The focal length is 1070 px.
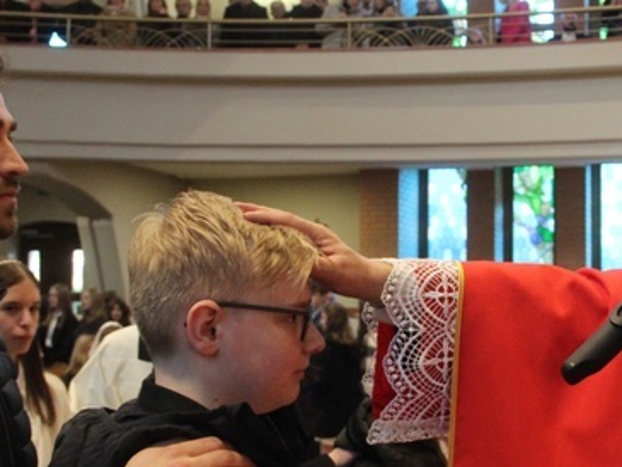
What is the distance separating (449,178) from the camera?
14331 millimetres

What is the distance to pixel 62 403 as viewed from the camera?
4.00 meters

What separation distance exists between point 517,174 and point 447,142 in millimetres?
2218

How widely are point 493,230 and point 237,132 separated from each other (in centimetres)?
369

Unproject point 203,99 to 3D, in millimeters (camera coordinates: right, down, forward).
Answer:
(-1254, -1567, 12880)

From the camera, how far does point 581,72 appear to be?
11806 millimetres

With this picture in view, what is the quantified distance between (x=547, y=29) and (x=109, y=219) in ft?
19.0

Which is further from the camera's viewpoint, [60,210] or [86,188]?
[60,210]

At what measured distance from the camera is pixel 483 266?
2083 mm

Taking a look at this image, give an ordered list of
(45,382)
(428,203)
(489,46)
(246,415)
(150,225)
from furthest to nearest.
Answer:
(428,203) → (489,46) → (45,382) → (150,225) → (246,415)

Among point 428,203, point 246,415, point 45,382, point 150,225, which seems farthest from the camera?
point 428,203

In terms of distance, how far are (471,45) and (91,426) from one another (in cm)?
1112

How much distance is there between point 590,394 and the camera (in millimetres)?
1923

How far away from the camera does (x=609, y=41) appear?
1160cm

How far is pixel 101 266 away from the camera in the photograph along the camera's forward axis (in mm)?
13588

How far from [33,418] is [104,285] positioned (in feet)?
32.8

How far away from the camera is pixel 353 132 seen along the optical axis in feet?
41.5

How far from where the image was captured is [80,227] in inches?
542

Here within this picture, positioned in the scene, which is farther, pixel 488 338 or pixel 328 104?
pixel 328 104

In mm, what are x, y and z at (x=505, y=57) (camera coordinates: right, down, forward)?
(2169, -1964, 11984)

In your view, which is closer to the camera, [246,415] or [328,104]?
[246,415]

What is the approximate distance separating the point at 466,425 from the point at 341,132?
10.8 m

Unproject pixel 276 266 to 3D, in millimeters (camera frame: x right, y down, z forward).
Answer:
(-51, 51, 1645)
